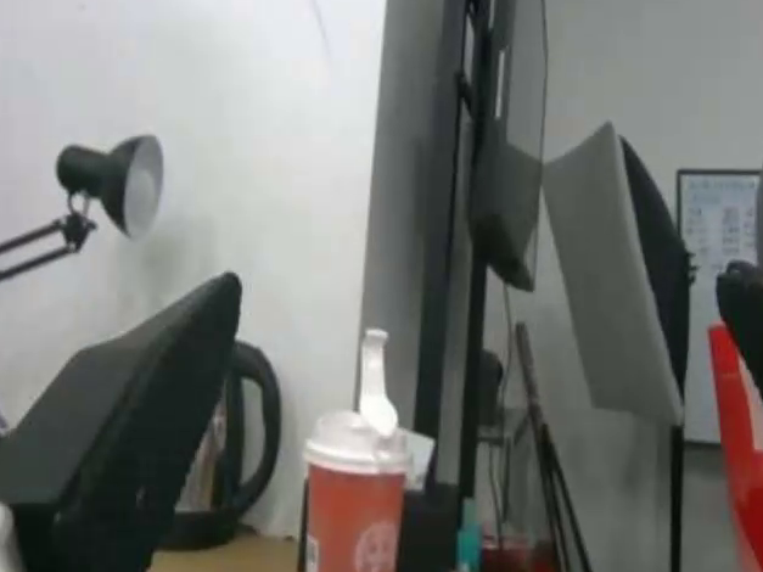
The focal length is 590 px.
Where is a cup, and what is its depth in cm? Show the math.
Location: (357, 465)
Edge pixels: (308, 533), (398, 533)
Size in the image = 398 - 308 = 90 px
Real size ≈ 6.9 cm
Distance = focal length · real size / size in the image = 590 · 6.9 / 90 = 45.2 cm
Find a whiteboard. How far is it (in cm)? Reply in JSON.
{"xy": [714, 197], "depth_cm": 266.2}
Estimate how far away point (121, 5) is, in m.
1.154
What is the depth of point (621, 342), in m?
1.947
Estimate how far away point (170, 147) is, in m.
1.089
